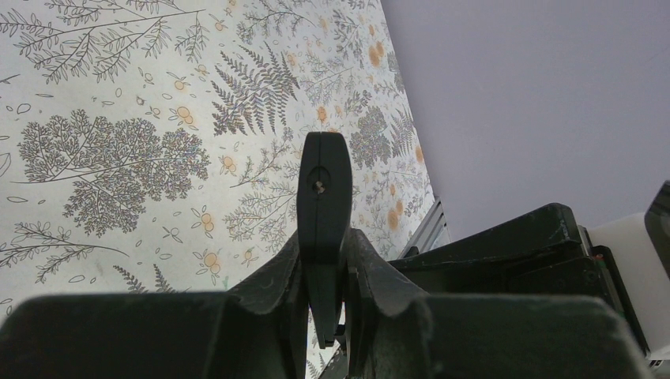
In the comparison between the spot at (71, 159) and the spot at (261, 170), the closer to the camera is the spot at (71, 159).
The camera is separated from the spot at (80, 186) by 22.8 cm.
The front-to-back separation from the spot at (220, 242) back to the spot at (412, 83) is 44.1 cm.
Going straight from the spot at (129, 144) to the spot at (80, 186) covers 4.6 cm.
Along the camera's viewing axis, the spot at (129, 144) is 25.6 cm out.
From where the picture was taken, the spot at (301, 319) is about 9.5 cm away.
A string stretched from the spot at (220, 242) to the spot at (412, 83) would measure 59.5 cm.
